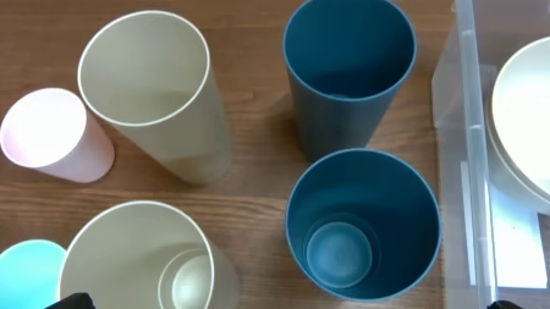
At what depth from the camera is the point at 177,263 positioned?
38.7 centimetres

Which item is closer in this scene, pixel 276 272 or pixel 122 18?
pixel 122 18

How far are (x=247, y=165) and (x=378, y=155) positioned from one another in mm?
202

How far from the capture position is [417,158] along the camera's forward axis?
1.343 ft

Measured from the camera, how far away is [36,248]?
0.326 metres

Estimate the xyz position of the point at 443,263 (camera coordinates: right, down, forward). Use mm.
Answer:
(162, 105, 370)

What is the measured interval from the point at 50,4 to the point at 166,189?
29.9 centimetres

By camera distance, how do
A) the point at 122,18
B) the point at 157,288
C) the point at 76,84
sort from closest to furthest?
the point at 122,18
the point at 157,288
the point at 76,84

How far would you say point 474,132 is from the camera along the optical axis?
10.89 inches

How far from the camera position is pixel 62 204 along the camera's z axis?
0.421 metres

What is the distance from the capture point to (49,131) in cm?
37.8

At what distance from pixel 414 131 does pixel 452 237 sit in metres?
0.124

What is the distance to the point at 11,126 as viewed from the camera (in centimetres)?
36.7

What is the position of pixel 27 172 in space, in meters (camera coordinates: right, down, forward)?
(-0.266, 0.020, 0.437)

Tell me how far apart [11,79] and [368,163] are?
0.444 metres

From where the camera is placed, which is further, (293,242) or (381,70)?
(381,70)

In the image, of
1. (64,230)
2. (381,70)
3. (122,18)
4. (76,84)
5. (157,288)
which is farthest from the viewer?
(76,84)

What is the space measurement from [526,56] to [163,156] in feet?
1.076

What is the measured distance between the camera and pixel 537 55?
0.351 metres

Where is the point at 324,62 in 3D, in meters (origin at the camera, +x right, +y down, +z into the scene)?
(0.044, -0.080, 0.350)

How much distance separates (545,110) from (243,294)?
35.4cm

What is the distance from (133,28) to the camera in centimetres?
30.0

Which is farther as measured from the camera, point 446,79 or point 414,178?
point 446,79
